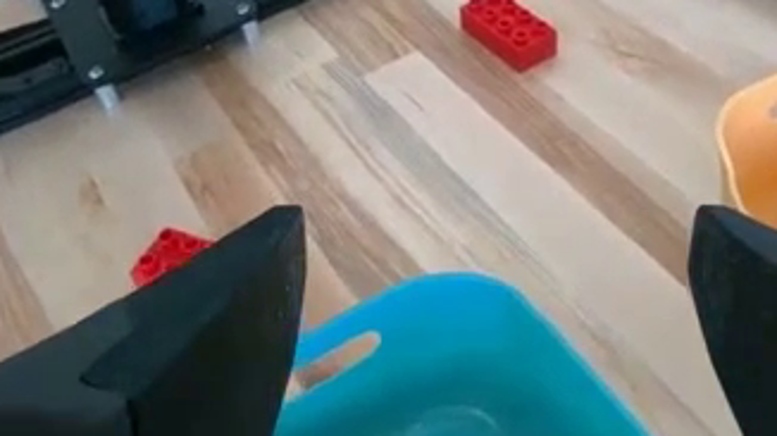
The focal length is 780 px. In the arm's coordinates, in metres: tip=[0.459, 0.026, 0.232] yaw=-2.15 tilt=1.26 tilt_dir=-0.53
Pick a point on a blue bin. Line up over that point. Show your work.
Blue bin: pixel (470, 434)
Spot straight below the gripper: below the picture
Error right in the picture ≈ -0.027 m
Error up in the picture ≈ 0.090 m
Picture right, in the arm's axes = (cos(yaw), sin(yaw)) = (cos(-2.15), sin(-2.15)) = (-0.547, -0.837)
Picture up, in the arm's axes = (-sin(yaw), cos(yaw)) = (0.837, -0.547)
Move = error right · picture right + error up · picture up = -0.027 · (-0.547, -0.837) + 0.090 · (0.837, -0.547) = (0.090, -0.027) m
Target = tip + move = (0.459, 0.026) + (0.090, -0.027) = (0.549, -0.001) m
Length of the move = √(0.090² + (-0.027)²) = 0.094 m
Lined up before the move (within 0.02 m)? 0.094 ≥ 0.02, so no
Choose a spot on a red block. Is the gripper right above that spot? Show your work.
Red block: pixel (501, 22)
Spot straight below the gripper: below the picture
Error right in the picture ≈ 0.006 m
Error up in the picture ≈ 0.353 m
Picture right, in the arm's axes = (cos(yaw), sin(yaw)) = (cos(-2.15), sin(-2.15)) = (-0.547, -0.837)
Picture up, in the arm's axes = (-sin(yaw), cos(yaw)) = (0.837, -0.547)
Move = error right · picture right + error up · picture up = 0.006 · (-0.547, -0.837) + 0.353 · (0.837, -0.547) = (0.292, -0.198) m
Target = tip + move = (0.459, 0.026) + (0.292, -0.198) = (0.751, -0.172) m
Length of the move = √(0.292² + (-0.198)²) = 0.353 m
Lined up (within 0.02 m)? 0.353 ≥ 0.02, so no
